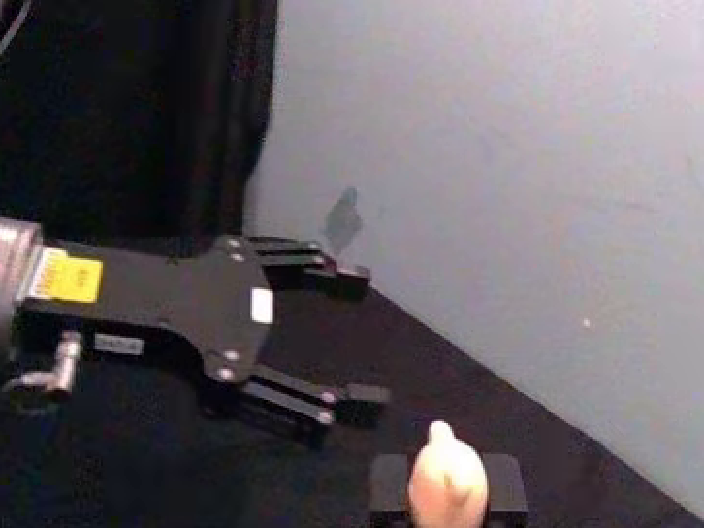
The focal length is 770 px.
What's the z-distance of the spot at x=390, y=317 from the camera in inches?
27.3

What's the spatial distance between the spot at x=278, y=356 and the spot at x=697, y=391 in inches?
11.9

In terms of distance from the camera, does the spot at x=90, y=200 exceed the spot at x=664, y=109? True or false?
true

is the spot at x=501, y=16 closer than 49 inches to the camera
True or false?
true

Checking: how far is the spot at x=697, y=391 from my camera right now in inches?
18.3

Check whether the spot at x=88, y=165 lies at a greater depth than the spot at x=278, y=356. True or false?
true

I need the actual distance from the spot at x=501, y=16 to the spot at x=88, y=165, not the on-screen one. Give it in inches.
21.7

